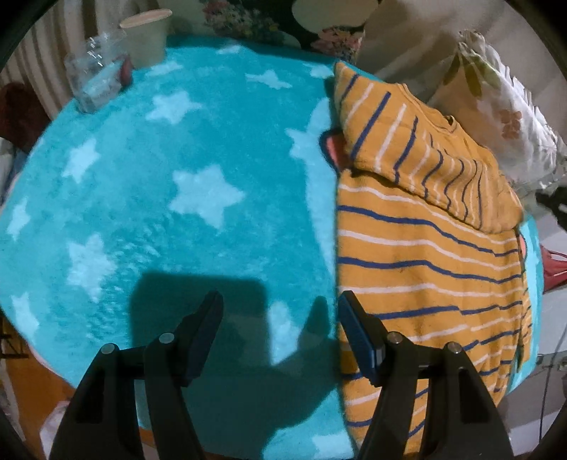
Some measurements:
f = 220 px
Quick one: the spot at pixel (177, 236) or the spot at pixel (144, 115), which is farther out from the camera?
spot at pixel (144, 115)
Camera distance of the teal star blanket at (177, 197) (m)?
0.146
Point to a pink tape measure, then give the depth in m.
Not found.
